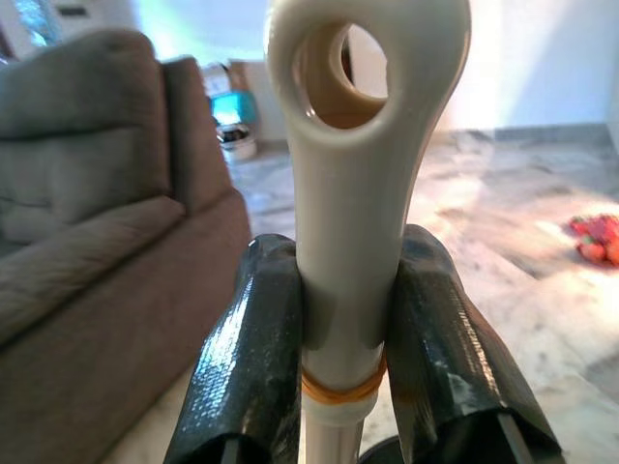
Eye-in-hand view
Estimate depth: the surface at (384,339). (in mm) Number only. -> 88
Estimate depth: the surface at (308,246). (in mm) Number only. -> 74
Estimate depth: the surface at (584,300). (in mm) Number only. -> 1157
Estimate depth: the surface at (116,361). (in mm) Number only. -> 861
